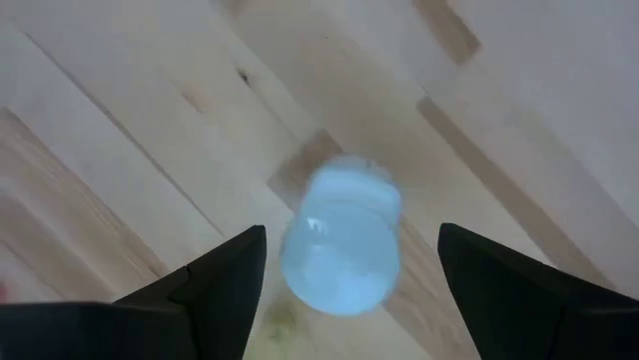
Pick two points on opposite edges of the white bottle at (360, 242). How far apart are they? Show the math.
Real size ≈ 3.5 cm
Endpoints: (297, 215), (399, 260)
Size in pixels = √((399 − 297)² + (260 − 215)²) = 111 px
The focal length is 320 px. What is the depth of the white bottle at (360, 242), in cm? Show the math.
Depth = focal length × real size / size in pixels = 320 × 3.5 / 111 = 10.1 cm
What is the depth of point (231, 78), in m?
0.18
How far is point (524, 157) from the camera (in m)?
0.17
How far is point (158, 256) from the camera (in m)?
0.21
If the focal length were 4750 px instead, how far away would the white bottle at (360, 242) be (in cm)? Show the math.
Depth = focal length × real size / size in pixels = 4750 × 3.5 / 111 = 149.8 cm
